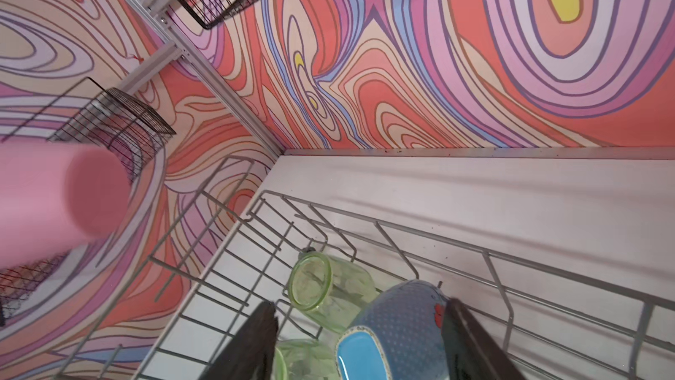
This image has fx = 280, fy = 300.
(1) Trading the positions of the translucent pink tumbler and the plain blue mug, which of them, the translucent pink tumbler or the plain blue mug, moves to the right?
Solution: the translucent pink tumbler
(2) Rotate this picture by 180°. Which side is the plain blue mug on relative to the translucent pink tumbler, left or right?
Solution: left
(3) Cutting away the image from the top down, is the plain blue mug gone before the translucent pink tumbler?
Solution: no
